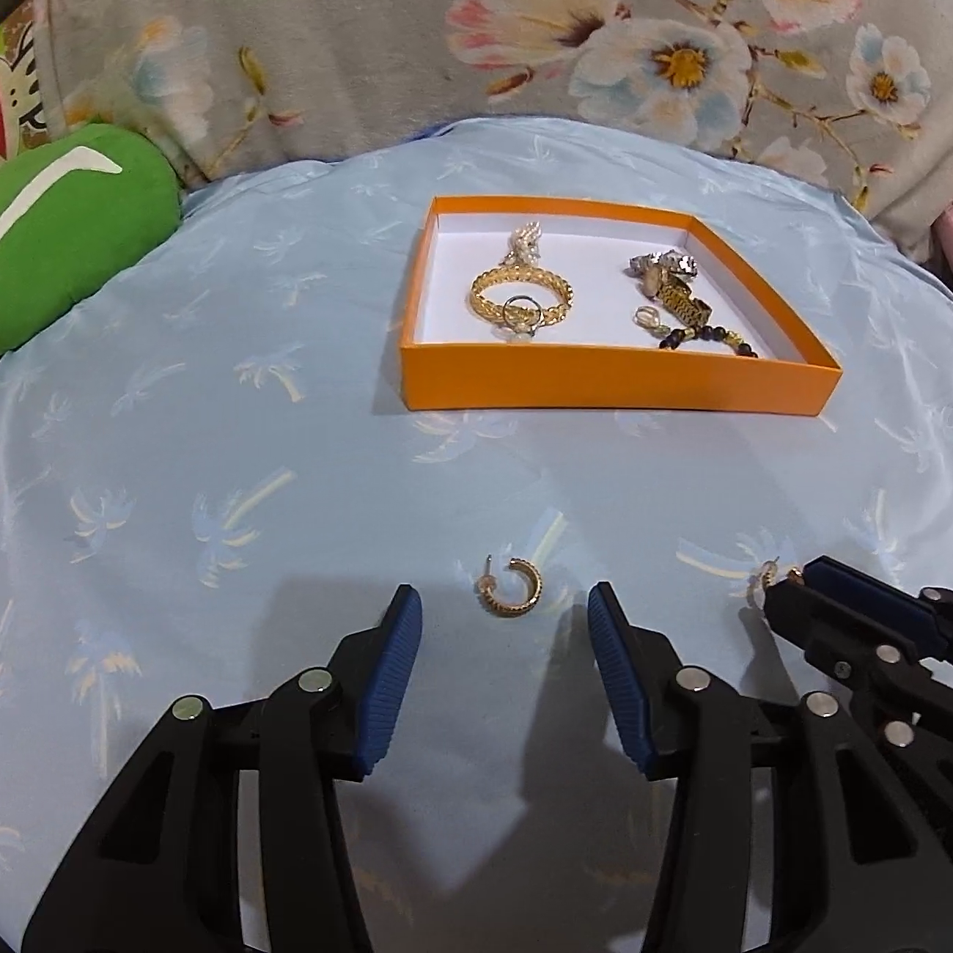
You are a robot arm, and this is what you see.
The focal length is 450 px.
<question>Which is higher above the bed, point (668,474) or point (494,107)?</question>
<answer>point (494,107)</answer>
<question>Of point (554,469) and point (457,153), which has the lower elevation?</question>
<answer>point (554,469)</answer>
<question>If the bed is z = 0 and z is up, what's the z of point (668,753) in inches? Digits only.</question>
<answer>1.9</answer>
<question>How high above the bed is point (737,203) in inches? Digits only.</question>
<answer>1.2</answer>
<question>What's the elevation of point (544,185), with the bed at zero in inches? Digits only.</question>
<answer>0.7</answer>
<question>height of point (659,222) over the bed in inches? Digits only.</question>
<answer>0.8</answer>
